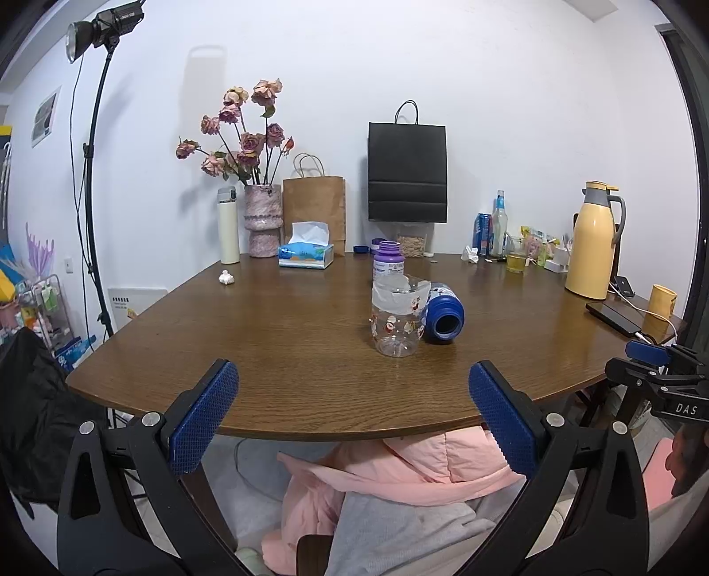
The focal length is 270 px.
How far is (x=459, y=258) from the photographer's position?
94.3 centimetres

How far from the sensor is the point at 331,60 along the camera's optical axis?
74.6cm

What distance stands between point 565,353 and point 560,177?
1052mm

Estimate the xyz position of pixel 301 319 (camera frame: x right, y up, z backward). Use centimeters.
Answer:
(-8.3, -5.9, -43.5)

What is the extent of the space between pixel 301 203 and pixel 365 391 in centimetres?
73.7

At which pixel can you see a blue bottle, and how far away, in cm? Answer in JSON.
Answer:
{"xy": [440, 312], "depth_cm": 34.7}

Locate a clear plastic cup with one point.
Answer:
(396,317)

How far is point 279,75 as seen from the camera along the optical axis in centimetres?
75.6

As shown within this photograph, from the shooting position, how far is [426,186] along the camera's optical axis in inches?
31.46

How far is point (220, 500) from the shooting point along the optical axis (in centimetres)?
61.8

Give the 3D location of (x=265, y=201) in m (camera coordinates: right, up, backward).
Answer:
(-0.272, 0.254, -0.800)

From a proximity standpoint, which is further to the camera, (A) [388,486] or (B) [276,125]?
(B) [276,125]

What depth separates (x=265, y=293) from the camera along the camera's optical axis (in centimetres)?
54.5

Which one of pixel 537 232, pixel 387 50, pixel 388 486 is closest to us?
pixel 388 486

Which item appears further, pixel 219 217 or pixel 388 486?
pixel 219 217

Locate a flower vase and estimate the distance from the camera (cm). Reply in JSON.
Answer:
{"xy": [263, 219], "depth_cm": 81.7}

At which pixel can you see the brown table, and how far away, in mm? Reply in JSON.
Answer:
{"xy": [275, 336], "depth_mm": 373}

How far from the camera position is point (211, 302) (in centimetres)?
48.1

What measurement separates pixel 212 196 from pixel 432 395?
0.98m

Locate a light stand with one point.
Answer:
(90, 177)

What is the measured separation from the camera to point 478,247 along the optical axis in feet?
3.21

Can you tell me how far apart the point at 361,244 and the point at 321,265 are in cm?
29.7

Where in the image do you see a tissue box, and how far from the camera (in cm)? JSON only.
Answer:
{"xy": [306, 253], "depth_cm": 72.1}
